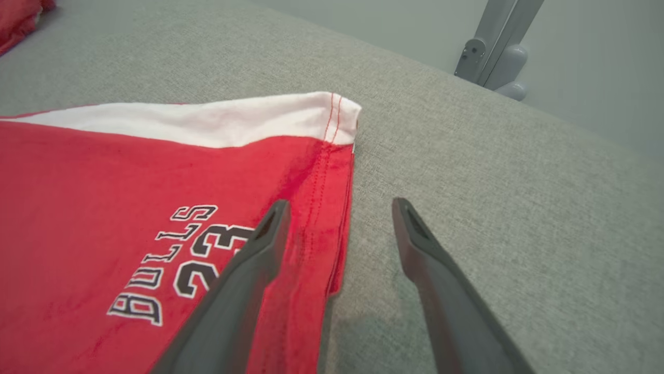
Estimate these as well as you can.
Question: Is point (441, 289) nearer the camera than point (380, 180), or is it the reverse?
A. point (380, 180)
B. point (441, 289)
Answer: B

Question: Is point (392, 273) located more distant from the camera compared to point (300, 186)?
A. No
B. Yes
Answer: A

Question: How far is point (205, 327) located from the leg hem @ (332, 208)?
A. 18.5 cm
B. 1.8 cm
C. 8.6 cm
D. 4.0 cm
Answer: C

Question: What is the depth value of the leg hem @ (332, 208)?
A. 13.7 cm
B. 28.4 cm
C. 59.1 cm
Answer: A

